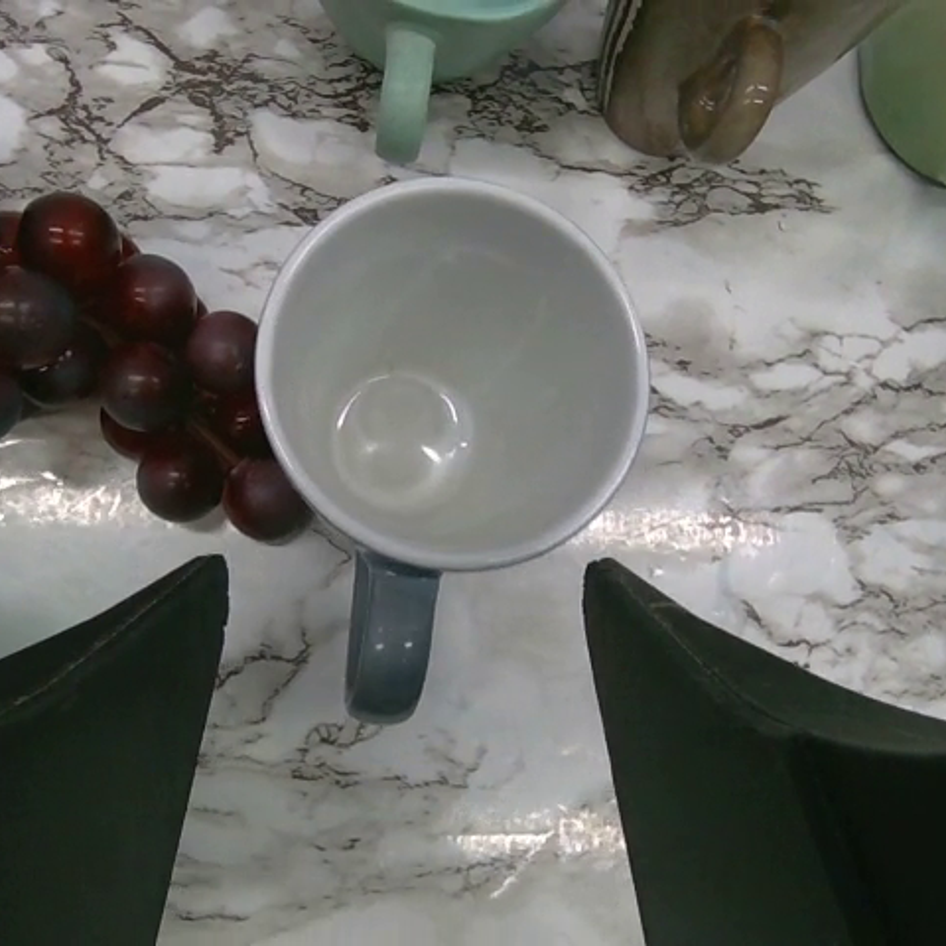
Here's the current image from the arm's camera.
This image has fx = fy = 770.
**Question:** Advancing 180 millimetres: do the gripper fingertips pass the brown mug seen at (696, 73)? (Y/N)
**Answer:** Y

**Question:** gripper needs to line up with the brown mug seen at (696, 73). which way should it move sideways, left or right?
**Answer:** right

